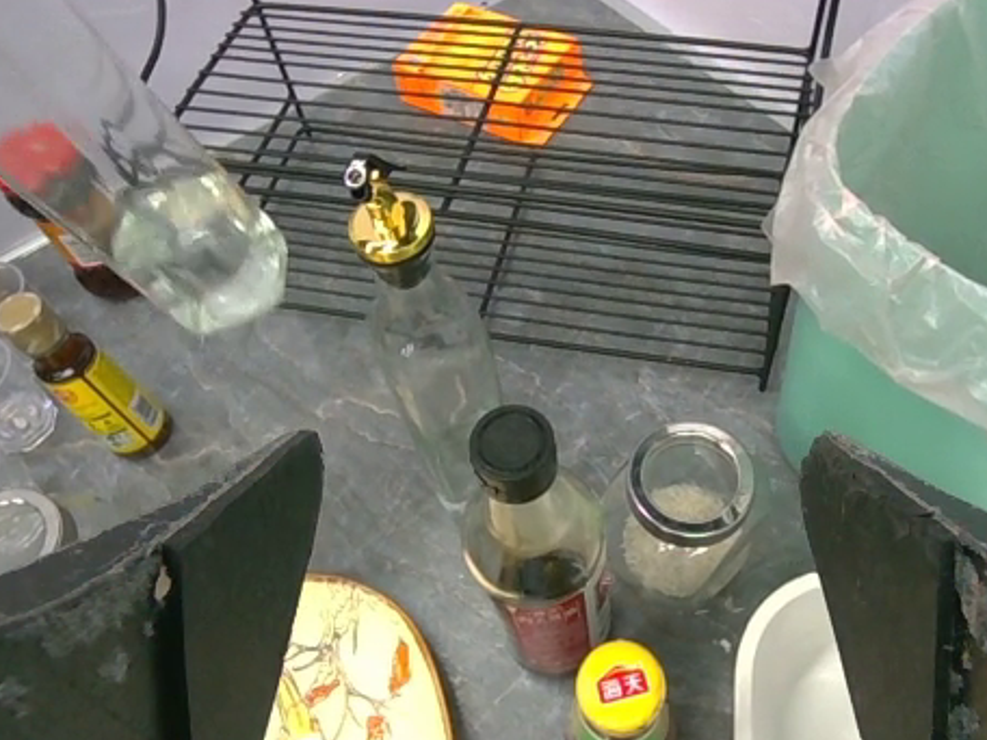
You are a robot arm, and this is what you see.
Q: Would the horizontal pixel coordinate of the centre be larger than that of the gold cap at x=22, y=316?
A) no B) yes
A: B)
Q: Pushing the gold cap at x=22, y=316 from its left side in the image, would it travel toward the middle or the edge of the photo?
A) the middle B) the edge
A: A)
